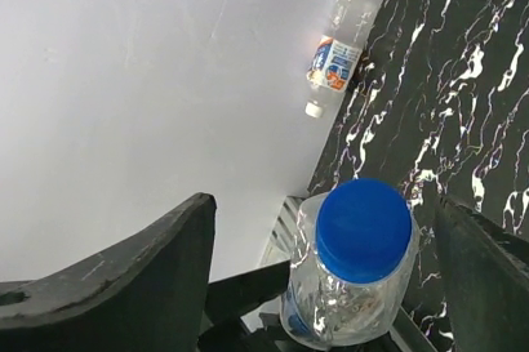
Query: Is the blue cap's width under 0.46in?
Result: no
